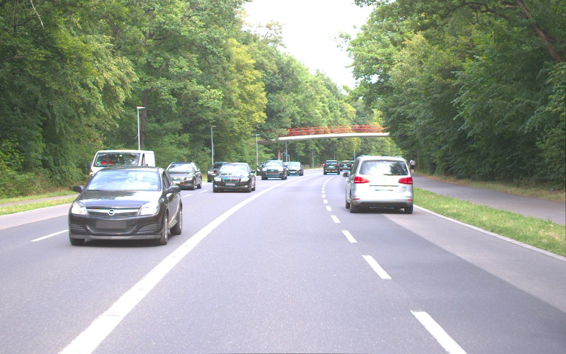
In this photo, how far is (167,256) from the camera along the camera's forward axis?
16.2 metres

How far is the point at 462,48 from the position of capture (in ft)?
179

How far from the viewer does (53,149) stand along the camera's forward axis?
5231cm

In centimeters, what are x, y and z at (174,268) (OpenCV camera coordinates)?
(-154, 136, 1462)

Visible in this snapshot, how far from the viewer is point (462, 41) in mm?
55521

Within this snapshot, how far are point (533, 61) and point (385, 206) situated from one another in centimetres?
1698

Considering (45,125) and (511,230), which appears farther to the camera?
(45,125)

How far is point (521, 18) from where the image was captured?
41163mm

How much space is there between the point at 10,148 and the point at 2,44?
6.58 meters

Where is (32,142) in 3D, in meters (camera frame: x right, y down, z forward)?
(-12.88, -1.56, 52.34)

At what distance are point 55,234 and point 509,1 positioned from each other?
24588mm

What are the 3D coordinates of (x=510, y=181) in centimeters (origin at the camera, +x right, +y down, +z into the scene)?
(1201, 44, 5300)

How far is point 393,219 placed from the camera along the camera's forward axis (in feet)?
88.1

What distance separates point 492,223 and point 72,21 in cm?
3162

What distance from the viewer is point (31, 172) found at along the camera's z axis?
50840mm

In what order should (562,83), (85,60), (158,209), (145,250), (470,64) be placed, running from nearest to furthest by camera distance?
(145,250) < (158,209) < (562,83) < (85,60) < (470,64)

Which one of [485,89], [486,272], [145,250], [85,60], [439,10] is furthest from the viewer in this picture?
[85,60]

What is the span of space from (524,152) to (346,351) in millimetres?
43181

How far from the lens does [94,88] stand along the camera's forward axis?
60.3 meters

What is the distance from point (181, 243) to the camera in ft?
62.2

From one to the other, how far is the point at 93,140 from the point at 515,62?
34196 mm

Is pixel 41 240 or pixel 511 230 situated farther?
pixel 511 230

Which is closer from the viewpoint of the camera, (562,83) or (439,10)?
(562,83)
